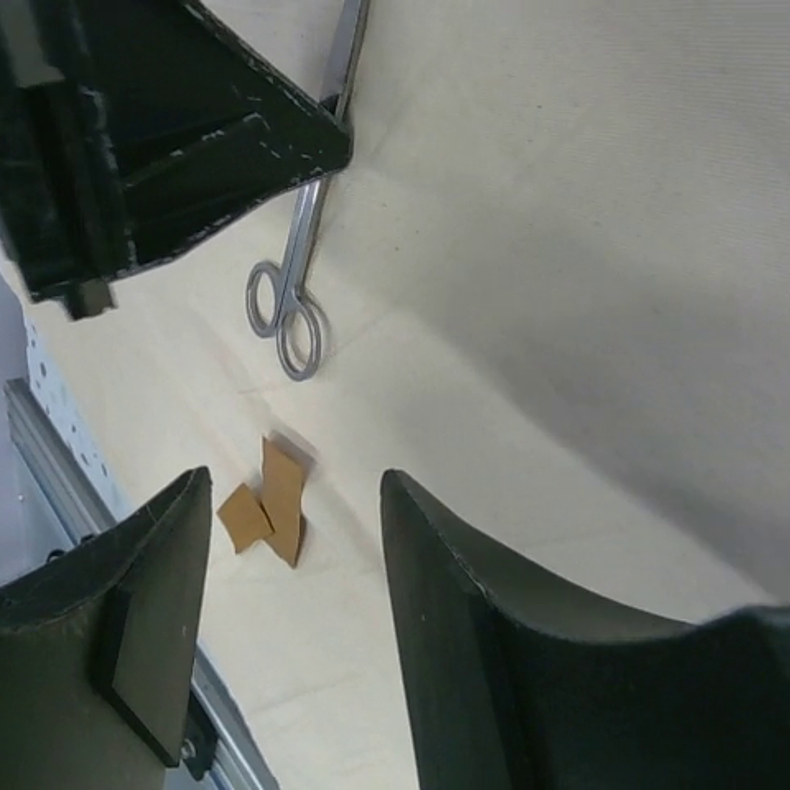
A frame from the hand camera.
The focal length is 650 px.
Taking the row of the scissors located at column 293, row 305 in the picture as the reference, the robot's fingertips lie below it.
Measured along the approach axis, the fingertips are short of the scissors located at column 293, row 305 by 4 in.
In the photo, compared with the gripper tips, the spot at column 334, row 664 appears lower.
